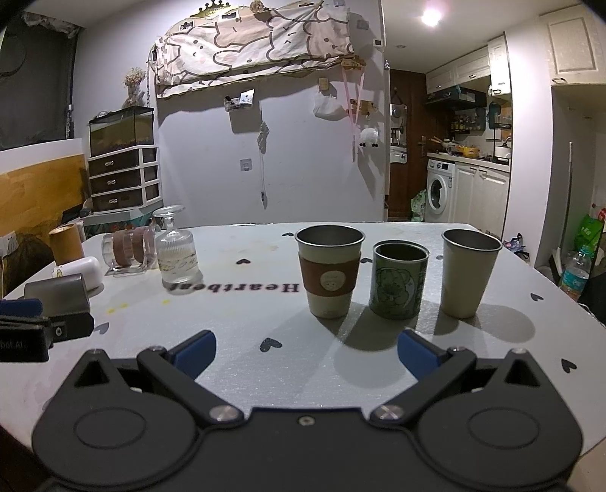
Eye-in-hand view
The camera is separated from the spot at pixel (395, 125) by 295.0cm.
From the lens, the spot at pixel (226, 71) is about 101.3cm away.
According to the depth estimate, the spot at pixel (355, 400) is 22.8cm from the camera.
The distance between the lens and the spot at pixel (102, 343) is 28.4cm.
